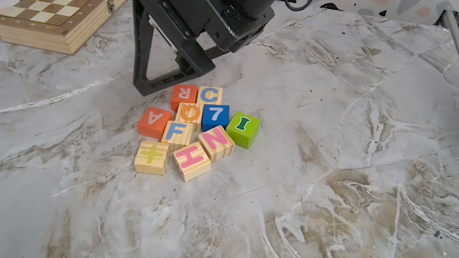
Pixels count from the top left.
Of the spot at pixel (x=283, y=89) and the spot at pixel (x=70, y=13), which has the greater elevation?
the spot at pixel (x=70, y=13)
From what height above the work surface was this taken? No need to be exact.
235mm
